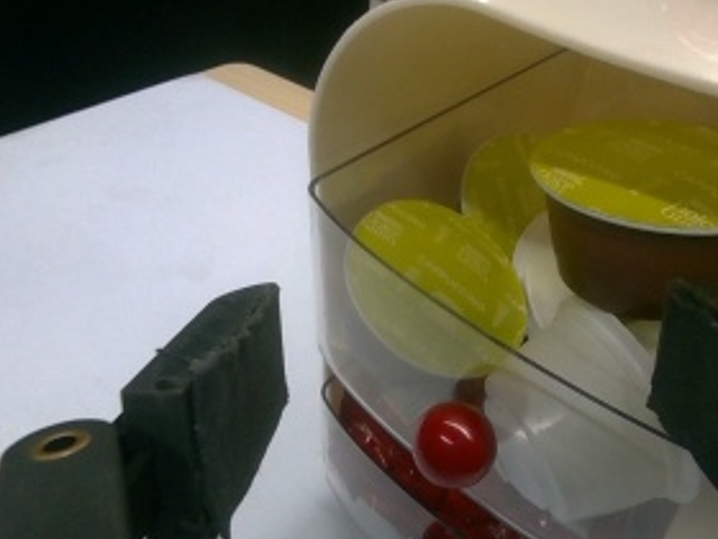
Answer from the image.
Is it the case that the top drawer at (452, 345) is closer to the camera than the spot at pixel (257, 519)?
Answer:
yep
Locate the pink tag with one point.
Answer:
no pink tag in view
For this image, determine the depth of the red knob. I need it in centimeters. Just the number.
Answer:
11.7
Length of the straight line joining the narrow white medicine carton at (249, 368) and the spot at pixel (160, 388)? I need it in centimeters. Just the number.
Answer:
narrow white medicine carton not visible
